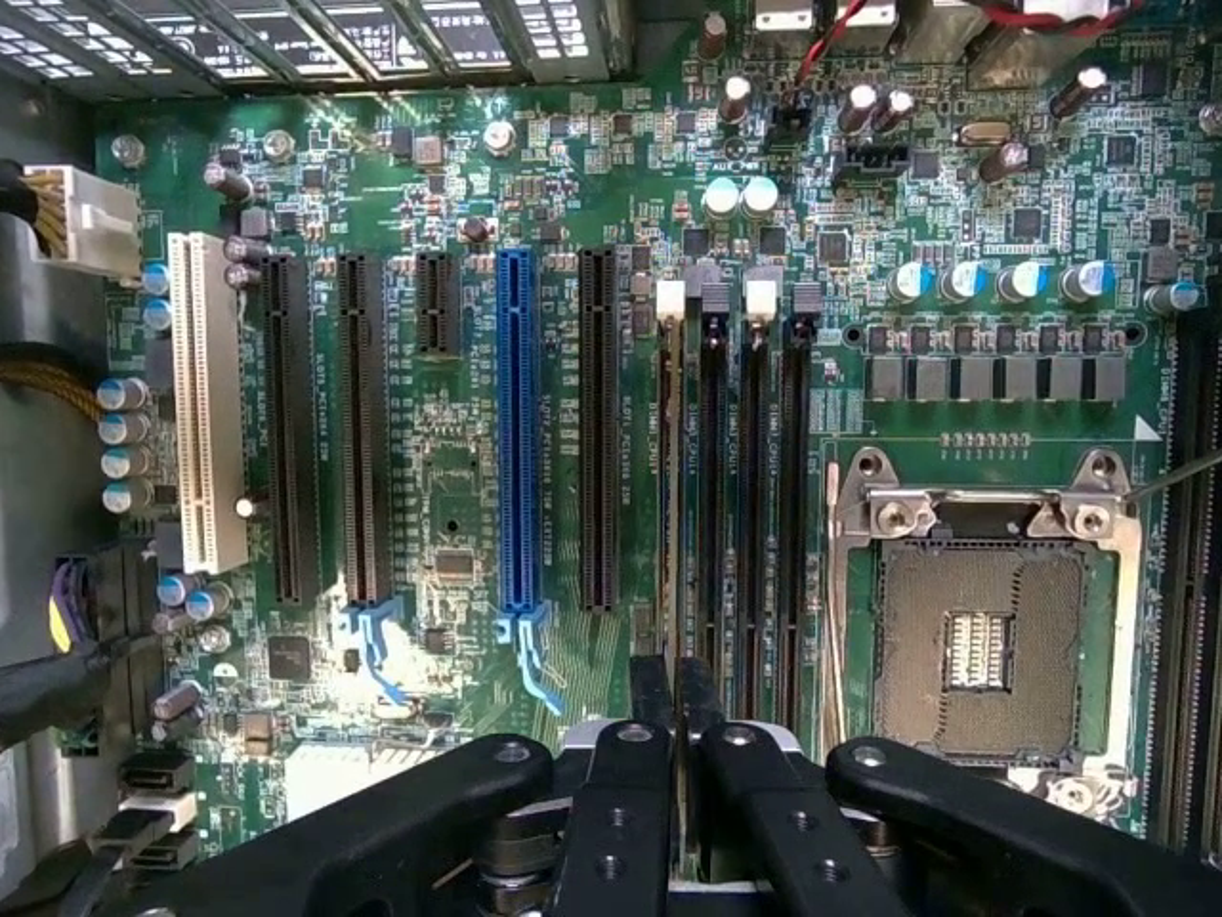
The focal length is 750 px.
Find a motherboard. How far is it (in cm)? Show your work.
Location: (545, 383)
Edges: (113, 436), (1171, 414)
Size in pixels = √((1171 − 113)² + (436 − 414)²) = 1058 px
Actual size ≈ 26.4 cm
Depth = focal length × actual size ÷ size in pixels = 750 × 26.4 ÷ 1058 = 18.7 cm
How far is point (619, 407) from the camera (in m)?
0.189
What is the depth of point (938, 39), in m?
0.165
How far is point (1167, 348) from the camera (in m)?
0.178
